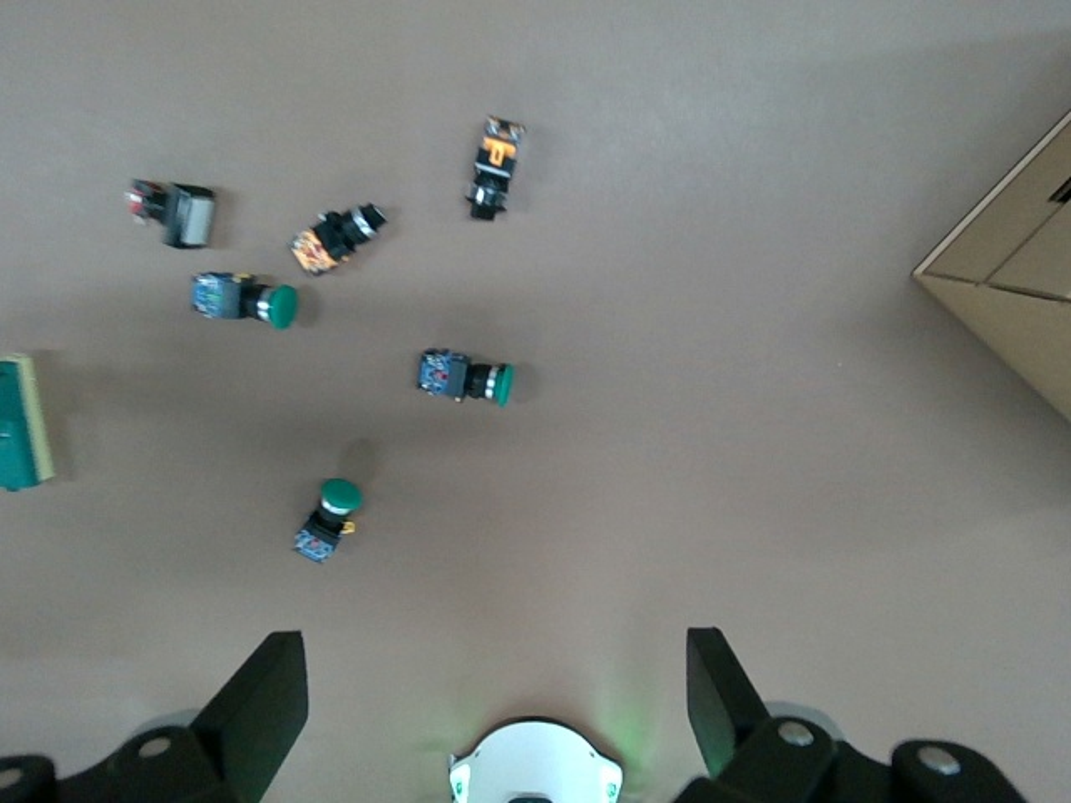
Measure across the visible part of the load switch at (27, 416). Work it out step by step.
Physical span ≈ 12.1 cm
Opposite edges: (27, 357), (27, 487)
Span in pixels = 487 - 357 = 130 px
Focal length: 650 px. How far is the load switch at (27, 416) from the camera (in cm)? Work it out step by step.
Depth = focal length * physical span / span in pixels = 650 * 12.1 / 130 = 60.5 cm
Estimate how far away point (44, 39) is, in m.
0.508
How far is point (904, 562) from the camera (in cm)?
62.4
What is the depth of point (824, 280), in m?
0.545
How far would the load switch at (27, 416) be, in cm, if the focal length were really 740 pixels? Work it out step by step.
Depth = focal length * physical span / span in pixels = 740 * 12.1 / 130 = 68.9 cm
